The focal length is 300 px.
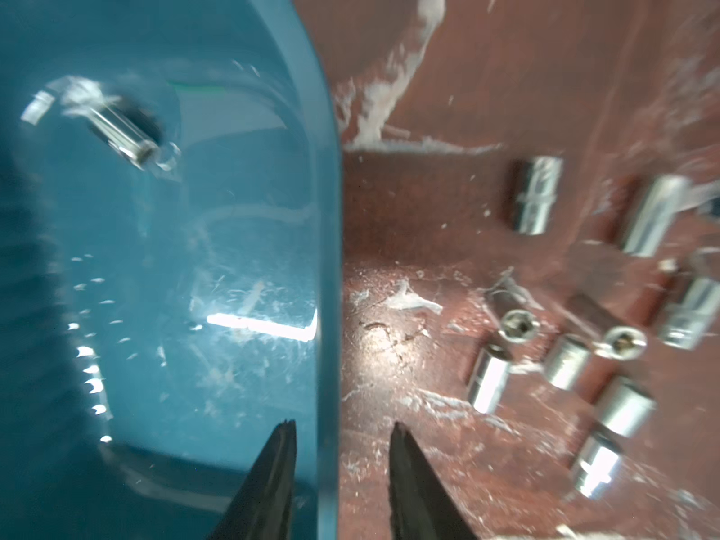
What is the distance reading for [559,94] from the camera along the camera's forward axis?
0.112 metres

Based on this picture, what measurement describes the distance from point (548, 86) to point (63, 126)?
195 millimetres

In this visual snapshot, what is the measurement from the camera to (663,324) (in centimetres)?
12.7

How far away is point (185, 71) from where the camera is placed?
0.366ft

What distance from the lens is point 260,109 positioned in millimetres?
116

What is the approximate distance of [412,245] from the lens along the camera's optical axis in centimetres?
13.1

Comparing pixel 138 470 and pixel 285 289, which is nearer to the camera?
pixel 285 289

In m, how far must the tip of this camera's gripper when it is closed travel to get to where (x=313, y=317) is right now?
0.056

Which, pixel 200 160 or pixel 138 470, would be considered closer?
pixel 200 160

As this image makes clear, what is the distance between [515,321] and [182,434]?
0.603 ft

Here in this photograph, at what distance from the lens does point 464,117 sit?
115 mm

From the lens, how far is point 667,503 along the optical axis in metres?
0.161

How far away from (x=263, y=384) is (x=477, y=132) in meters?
0.145

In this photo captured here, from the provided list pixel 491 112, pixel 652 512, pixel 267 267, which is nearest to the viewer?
pixel 491 112

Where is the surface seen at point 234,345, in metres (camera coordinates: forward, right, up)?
(0.150, -0.064, -0.035)

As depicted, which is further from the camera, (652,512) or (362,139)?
(652,512)

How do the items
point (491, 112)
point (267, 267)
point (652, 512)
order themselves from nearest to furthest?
point (491, 112), point (267, 267), point (652, 512)

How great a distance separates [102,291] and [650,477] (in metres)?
0.283

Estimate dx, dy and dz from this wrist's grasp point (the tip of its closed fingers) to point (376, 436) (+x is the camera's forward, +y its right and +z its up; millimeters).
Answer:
(68, 15, -33)

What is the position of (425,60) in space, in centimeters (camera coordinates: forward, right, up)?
(11.1, 2.3, 7.1)

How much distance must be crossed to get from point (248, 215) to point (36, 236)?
105 millimetres

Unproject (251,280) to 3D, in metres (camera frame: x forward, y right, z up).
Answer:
(0.138, -0.051, -0.004)

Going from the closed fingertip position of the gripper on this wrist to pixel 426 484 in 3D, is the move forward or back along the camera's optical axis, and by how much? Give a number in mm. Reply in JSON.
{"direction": "back", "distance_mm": 26}

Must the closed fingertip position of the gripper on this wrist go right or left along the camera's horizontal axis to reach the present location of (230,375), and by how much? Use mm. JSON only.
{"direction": "left", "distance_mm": 62}

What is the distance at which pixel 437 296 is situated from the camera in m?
0.138

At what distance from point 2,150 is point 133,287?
0.237ft

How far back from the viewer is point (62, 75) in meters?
0.112
